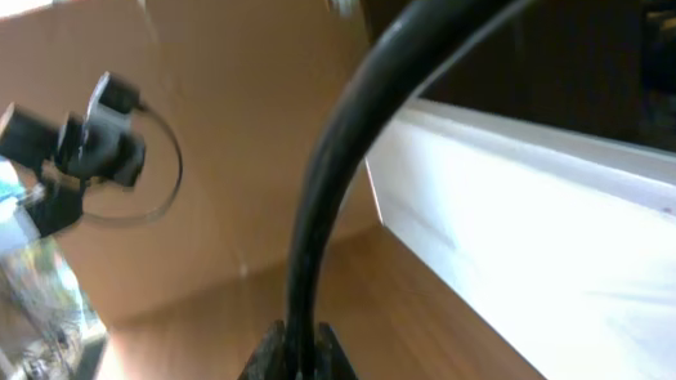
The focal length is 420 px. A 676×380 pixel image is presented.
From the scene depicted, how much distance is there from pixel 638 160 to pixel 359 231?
837 mm

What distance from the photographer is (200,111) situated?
96.6 centimetres

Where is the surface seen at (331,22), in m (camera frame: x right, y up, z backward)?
(-0.017, 0.403, -1.007)

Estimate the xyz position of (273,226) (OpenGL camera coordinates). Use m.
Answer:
(-0.175, -0.097, -1.117)

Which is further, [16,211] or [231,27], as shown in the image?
[231,27]

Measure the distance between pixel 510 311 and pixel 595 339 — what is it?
17.6 centimetres

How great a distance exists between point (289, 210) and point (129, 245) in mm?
415

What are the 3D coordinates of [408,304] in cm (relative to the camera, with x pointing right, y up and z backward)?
(14.6, -23.9, -88.5)

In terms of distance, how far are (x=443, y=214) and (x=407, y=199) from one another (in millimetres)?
160

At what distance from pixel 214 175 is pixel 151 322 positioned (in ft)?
1.365

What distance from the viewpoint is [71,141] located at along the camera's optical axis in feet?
1.530

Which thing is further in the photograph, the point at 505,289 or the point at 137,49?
the point at 137,49

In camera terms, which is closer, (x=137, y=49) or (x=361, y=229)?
(x=137, y=49)

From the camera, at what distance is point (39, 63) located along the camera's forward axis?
0.832 metres

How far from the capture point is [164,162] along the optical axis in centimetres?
97.7

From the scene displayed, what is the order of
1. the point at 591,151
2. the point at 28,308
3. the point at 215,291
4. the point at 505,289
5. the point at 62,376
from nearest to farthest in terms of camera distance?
the point at 591,151, the point at 505,289, the point at 215,291, the point at 62,376, the point at 28,308

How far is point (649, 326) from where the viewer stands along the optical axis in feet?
1.439

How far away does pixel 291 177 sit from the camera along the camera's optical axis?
3.580 feet

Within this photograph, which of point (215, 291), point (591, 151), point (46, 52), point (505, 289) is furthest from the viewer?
point (215, 291)

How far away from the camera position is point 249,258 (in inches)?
44.23

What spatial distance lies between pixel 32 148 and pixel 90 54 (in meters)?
0.468

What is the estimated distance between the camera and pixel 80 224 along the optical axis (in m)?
0.959

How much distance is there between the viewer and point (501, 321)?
0.738m
